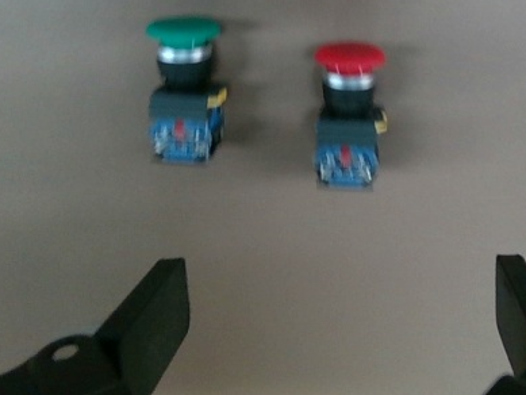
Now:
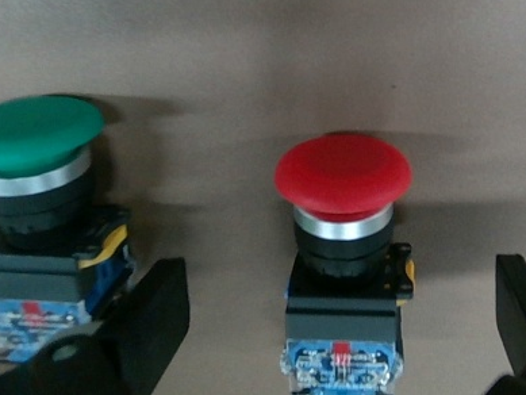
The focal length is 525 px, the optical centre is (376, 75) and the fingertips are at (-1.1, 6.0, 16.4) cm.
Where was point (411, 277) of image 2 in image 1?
[384, 119]
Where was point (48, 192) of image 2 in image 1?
[193, 63]
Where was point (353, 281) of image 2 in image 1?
[352, 113]
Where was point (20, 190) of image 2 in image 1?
[180, 59]
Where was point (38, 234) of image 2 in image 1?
[185, 87]
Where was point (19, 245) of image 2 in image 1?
[175, 92]
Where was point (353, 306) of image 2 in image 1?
[352, 124]
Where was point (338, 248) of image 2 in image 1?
[345, 95]
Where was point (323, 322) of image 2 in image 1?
[335, 130]
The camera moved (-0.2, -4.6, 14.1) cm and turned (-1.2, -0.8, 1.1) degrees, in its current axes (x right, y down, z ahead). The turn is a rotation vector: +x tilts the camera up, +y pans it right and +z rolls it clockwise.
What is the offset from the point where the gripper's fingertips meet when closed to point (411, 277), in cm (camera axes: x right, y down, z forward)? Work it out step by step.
Match in image 1: (384, 119)
Lens distortion: small
Corrected for the turn = (384, 119) rotated by (1.2, 0.8, -1.1) degrees = (392, 108)
Parallax in y = 108 − 277 = -169 px
Pixels from centre = 108 − 75 = 33 px
Depth = (focal length × move down − pixels from centre × move ahead) ÷ parallax = (525 × (-4.6) − 33 × 14.1) ÷ (-169) = (-2415 − 465.3) ÷ (-169) = -2880.3 ÷ (-169) = 17.0 cm
Right of the camera = (x − centre x) × depth ÷ focal length = (411 − 376) × 17.0 ÷ 525 = 1.1 cm
Down from the camera = (y − centre y) × depth ÷ focal length = (277 − 75) × 17.0 ÷ 525 = 6.5 cm
From the fingertips = (right, down, depth) − fingertips = (1.1, 6.5, 17.0) − (-1.1, 6.0, 16.4) = (2.2, 0.5, 0.6) cm
Would closing now pinch that exact spot? maybe
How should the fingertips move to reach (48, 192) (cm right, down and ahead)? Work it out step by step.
Match in image 1: (193, 63)
Lens distortion: small
Corrected for the turn = (193, 63) rotated by (1.2, 0.8, -1.1) degrees = (201, 56)
Parallax in x = 201 − 48 = 153 px
Pixels from centre = 201 − 376 = -175 px
Depth = (focal length × move right − pixels from centre × move ahead) ÷ parallax = (525 × (-0.2) − (-175) × 14.1) ÷ 153 = (-105 − (-2467.5)) ÷ 153 = 2362.5 ÷ 153 = 15.4 cm
Right of the camera ≈ -9.8 cm
Down from the camera ≈ 3.5 cm
From the fingertips = (right, down, depth) − fingertips = (-9.8, 3.5, 15.4) − (-1.1, 6.0, 16.4) = (-8.7, -2.5, -1.0) cm
Would closing now pinch that exact spot? no
